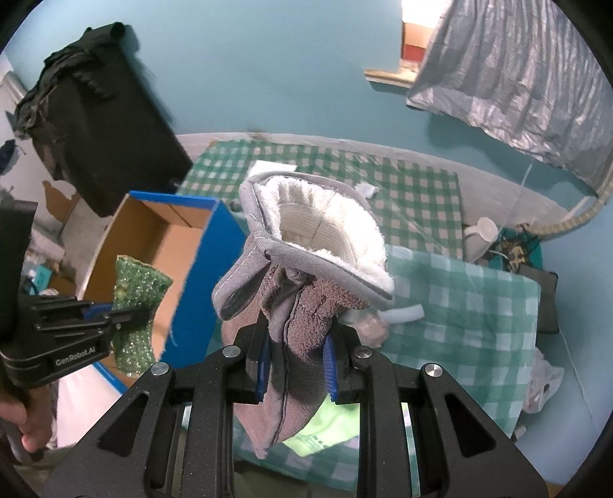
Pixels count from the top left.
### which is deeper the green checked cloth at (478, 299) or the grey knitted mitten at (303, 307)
green checked cloth

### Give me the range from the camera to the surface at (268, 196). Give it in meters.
0.09

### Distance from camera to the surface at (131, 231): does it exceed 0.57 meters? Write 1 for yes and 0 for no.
0

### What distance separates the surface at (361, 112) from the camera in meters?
0.71

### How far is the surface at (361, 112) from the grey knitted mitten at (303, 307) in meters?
0.83

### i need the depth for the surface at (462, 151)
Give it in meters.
0.67

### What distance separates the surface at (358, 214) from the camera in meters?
0.10

